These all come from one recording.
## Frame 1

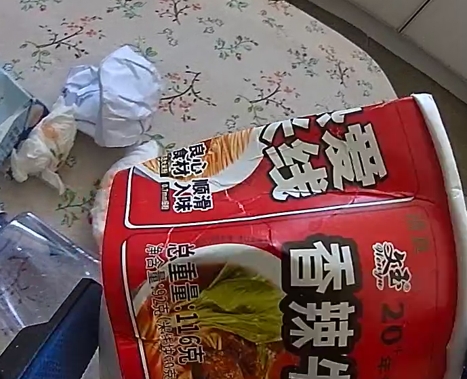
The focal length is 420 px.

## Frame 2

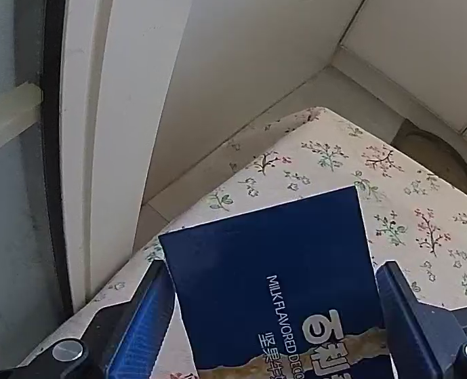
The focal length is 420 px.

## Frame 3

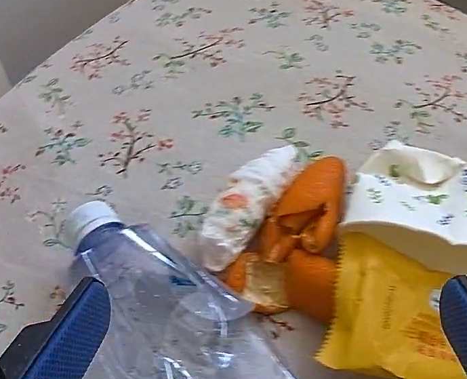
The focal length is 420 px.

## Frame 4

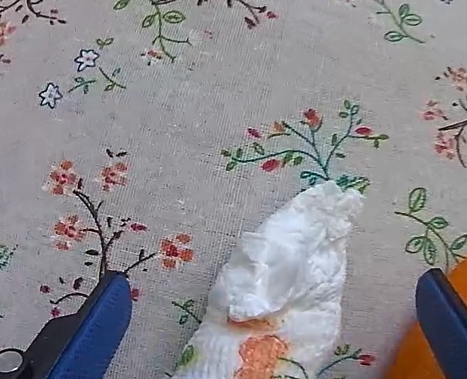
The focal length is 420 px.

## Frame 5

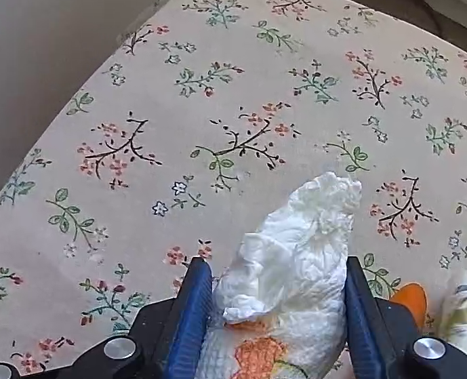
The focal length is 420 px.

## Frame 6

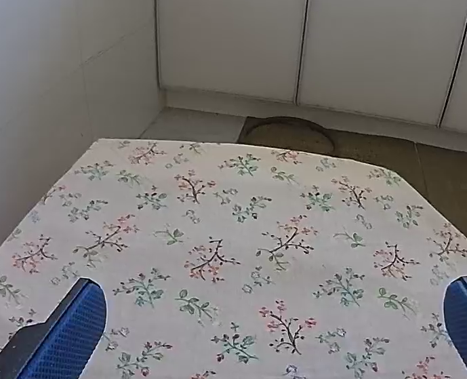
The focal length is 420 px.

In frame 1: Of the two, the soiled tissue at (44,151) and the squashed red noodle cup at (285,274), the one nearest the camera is the squashed red noodle cup.
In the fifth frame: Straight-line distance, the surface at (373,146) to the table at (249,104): 0.098 m.
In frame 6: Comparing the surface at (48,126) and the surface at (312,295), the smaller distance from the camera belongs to the surface at (312,295).
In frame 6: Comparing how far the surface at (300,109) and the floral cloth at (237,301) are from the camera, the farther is the surface at (300,109).
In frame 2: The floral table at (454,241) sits 0.423 m from the camera.
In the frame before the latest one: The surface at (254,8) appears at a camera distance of 0.353 m.
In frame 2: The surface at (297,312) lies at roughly 0.104 m from the camera.
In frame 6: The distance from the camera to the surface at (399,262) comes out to 0.436 m.
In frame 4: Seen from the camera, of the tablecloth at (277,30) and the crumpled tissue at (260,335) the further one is the tablecloth.
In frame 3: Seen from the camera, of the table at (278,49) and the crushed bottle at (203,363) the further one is the table.
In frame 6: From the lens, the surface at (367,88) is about 1.024 m away.
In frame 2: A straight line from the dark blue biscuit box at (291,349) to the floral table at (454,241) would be 0.396 m long.
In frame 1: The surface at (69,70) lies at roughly 0.323 m from the camera.
